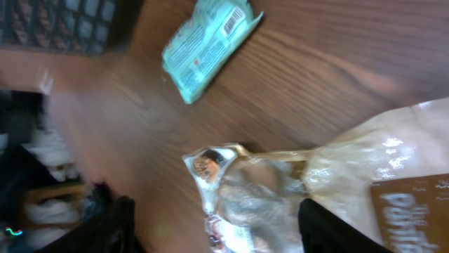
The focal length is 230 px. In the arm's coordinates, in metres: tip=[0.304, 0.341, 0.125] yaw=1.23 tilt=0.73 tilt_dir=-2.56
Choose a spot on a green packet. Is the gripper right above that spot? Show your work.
Green packet: at (208, 38)
Going straight down, the gripper lands at: (300, 168)
Error right in the image ≈ -0.105 m
Error up in the image ≈ 0.127 m
Image right, in the arm's axes = (cos(yaw), sin(yaw)) = (cos(1.23), sin(1.23)) = (0.334, 0.942)
Image up, in the arm's axes = (-sin(yaw), cos(yaw)) = (-0.942, 0.334)
Move = error right × image right + error up × image up = -0.105 × (0.334, 0.942) + 0.127 × (-0.942, 0.334) = (-0.155, -0.056) m
New position = tip + move = (0.304, 0.341) + (-0.155, -0.056) = (0.149, 0.285) m
Distance to move = √((-0.155)² + (-0.056)²) = 0.165 m
Lined up (within 0.02 m)? 0.165 ≥ 0.02, so no
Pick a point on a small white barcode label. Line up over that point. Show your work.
Small white barcode label: at (237, 16)
Going straight down, the gripper lands at: (300, 168)
Error right in the image ≈ -0.067 m
Error up in the image ≈ 0.141 m
Image right, in the arm's axes = (cos(yaw), sin(yaw)) = (cos(1.23), sin(1.23)) = (0.334, 0.942)
Image up, in the arm's axes = (-sin(yaw), cos(yaw)) = (-0.942, 0.334)
Move = error right × image right + error up × image up = -0.067 × (0.334, 0.942) + 0.141 × (-0.942, 0.334) = (-0.155, -0.016) m
New position = tip + move = (0.304, 0.341) + (-0.155, -0.016) = (0.149, 0.325) m
Distance to move = √((-0.155)² + (-0.016)²) = 0.156 m
Lined up before moving (within 0.02 m)? 0.156 ≥ 0.02, so no
